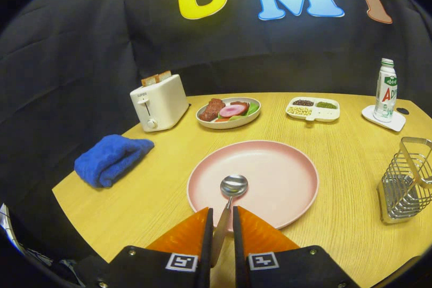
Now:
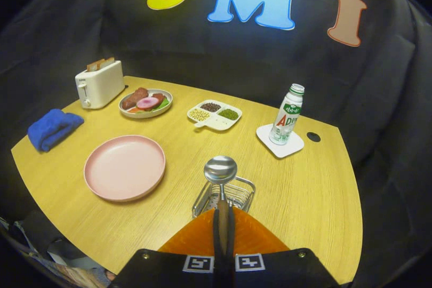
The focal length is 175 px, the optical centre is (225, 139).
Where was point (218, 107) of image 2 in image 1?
[310, 102]
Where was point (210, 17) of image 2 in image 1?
[261, 16]
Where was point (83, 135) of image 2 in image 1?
[159, 160]
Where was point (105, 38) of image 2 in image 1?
[142, 62]
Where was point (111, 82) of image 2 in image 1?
[177, 96]
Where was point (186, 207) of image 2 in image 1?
[362, 205]
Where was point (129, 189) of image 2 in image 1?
[284, 205]
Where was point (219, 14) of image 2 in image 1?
[269, 11]
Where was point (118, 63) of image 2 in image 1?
[177, 77]
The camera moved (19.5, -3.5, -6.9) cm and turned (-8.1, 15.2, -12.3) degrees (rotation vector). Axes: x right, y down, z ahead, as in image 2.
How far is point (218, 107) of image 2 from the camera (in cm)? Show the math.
Same point in image 1: (310, 102)
Lens distortion: too large to triangulate
Estimated depth: about 61.6 cm
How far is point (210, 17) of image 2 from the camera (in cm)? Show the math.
Same point in image 1: (261, 16)
Lens distortion: too large to triangulate
Estimated depth: about 53.2 cm
